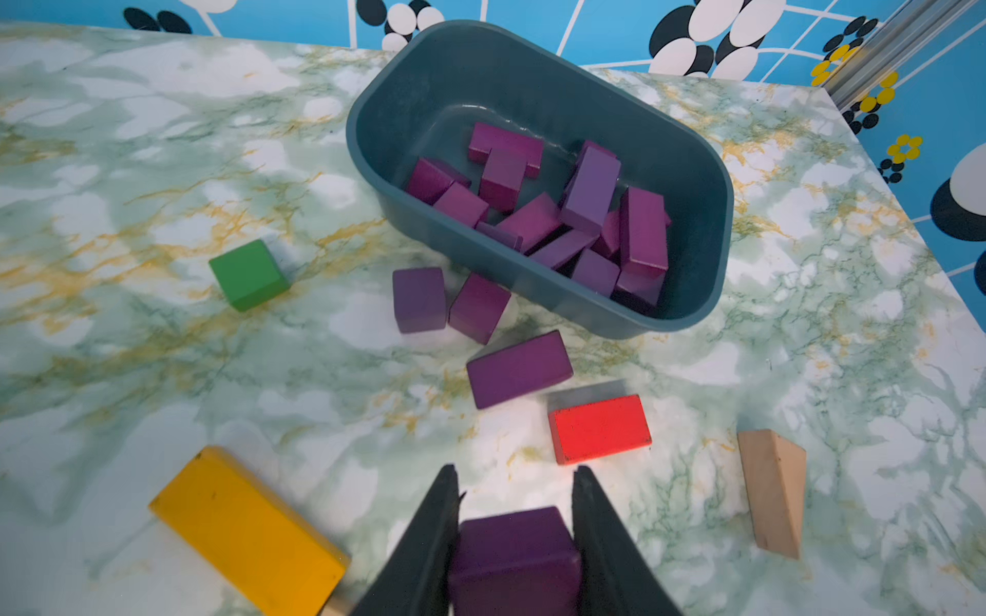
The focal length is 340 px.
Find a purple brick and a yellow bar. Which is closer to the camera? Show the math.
Purple brick: at (532, 364), depth ≈ 21.9 cm
Yellow bar: at (248, 533), depth ≈ 16.1 cm
Depths: 16.1 < 21.9
Closer to the camera: yellow bar
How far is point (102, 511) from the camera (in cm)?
16.5
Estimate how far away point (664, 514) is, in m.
0.219
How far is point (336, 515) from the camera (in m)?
0.182
